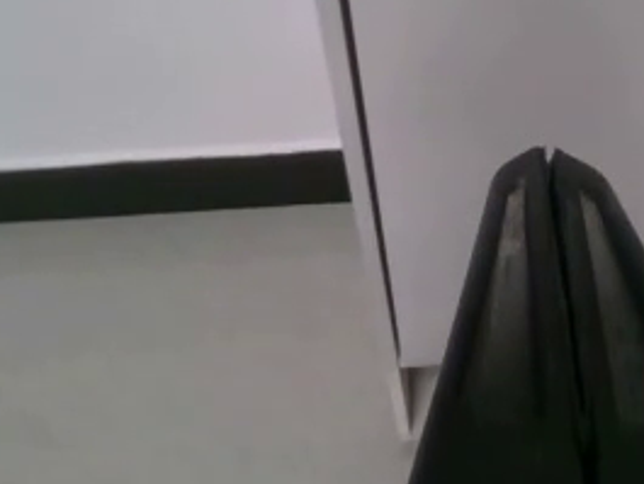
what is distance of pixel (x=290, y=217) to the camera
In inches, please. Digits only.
32.1

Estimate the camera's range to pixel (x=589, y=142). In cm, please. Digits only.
37.3

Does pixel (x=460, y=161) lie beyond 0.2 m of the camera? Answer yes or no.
yes

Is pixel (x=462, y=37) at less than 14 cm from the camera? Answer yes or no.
no

